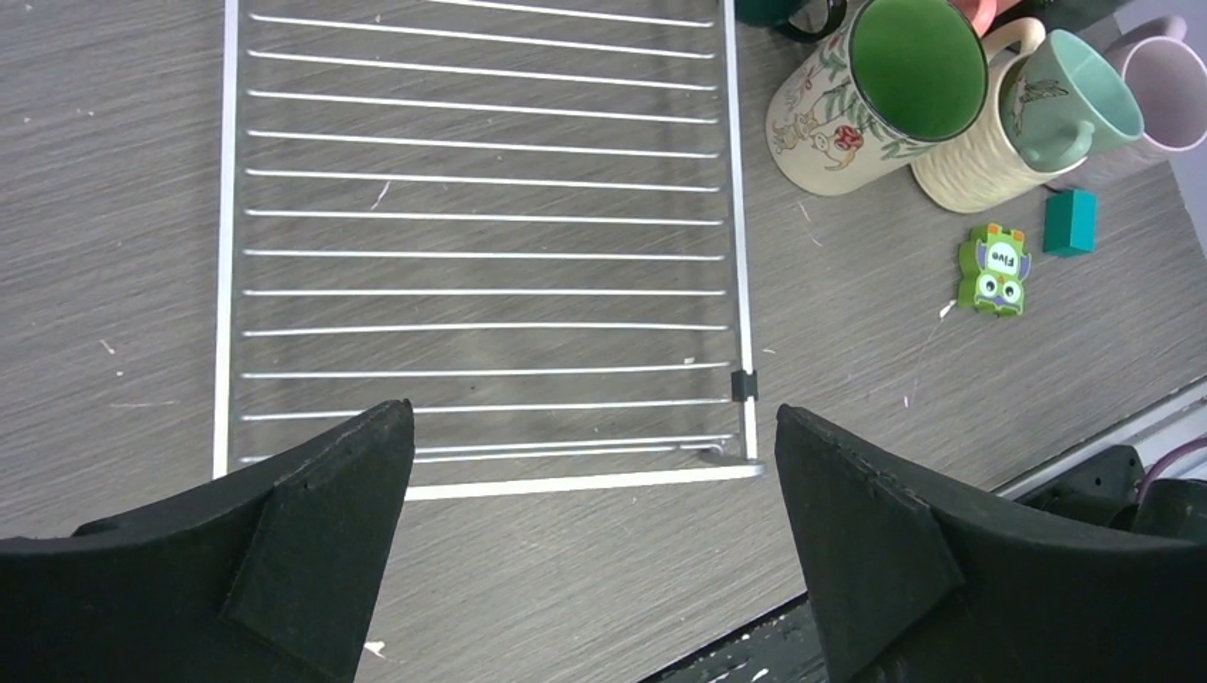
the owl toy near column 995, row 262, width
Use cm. 5.5
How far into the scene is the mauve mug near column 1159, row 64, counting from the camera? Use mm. 472
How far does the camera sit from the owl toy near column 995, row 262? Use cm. 49.4
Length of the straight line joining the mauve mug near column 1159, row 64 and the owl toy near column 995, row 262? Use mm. 189
